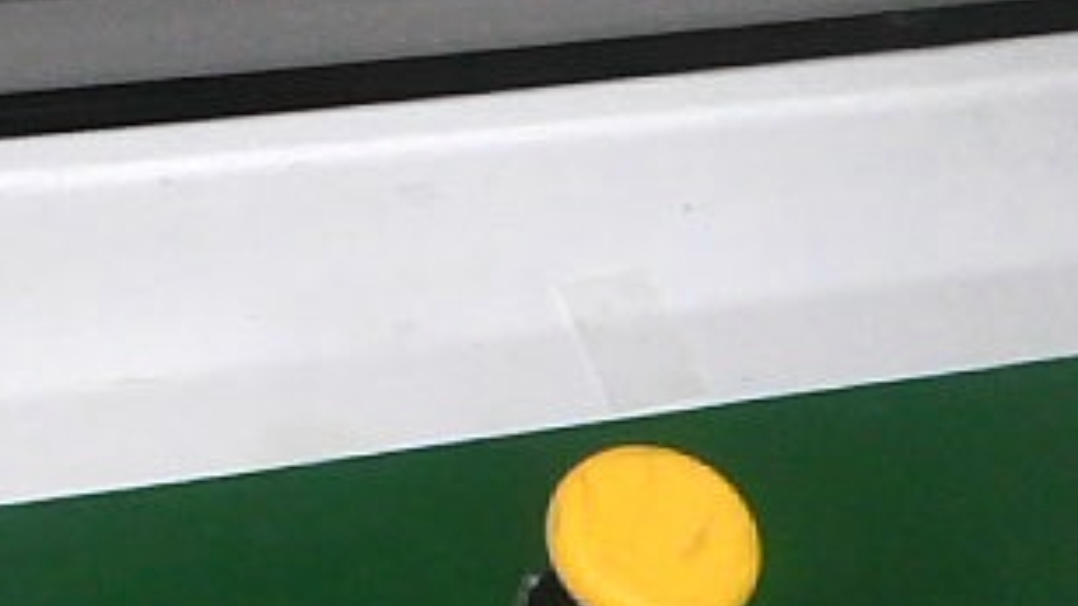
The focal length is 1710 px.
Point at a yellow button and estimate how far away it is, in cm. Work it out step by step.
Position in the image: (652, 537)
Opposite edges: (547, 542), (757, 542)
Apparent span = 757 − 547 = 210 px
Actual span ≈ 3.7 cm
Distance = focal length × actual span ÷ apparent span = 1710 × 3.7 ÷ 210 = 30.1 cm
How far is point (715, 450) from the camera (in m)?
0.402
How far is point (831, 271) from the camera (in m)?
0.524
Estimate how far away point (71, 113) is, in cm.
52.4
